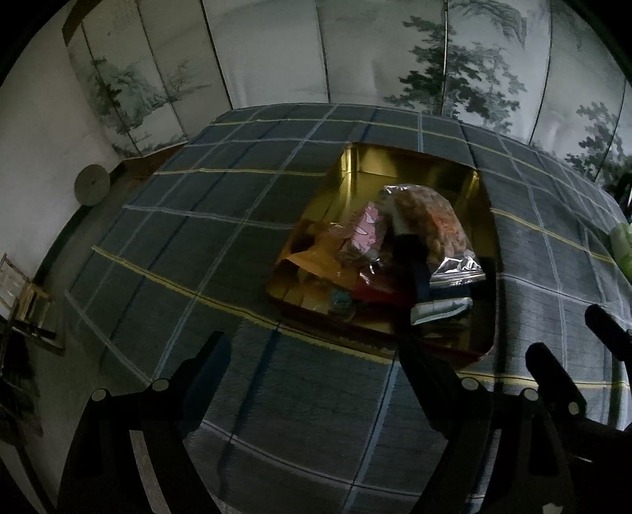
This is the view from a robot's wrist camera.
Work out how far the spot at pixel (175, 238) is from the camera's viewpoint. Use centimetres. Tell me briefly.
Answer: 30.4 centimeters from the camera.
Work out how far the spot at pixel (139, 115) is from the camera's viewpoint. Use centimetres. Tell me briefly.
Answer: 111.1 centimeters from the camera.
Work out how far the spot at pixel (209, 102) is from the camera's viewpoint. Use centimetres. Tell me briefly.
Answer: 102.2 centimeters from the camera.
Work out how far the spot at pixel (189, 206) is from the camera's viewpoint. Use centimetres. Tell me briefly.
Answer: 34.1 centimeters from the camera.
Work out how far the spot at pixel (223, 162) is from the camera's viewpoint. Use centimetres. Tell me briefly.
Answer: 40.8 centimeters from the camera.
